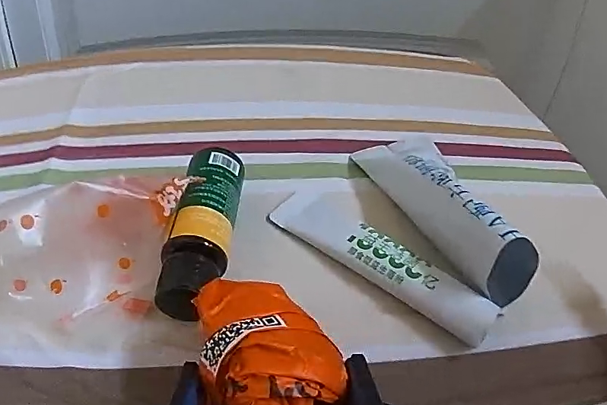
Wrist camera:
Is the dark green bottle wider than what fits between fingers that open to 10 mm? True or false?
True.
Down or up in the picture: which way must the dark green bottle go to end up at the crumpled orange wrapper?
Down.
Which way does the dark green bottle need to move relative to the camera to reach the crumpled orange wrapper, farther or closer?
Closer.
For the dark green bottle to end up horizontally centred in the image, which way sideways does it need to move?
Right.
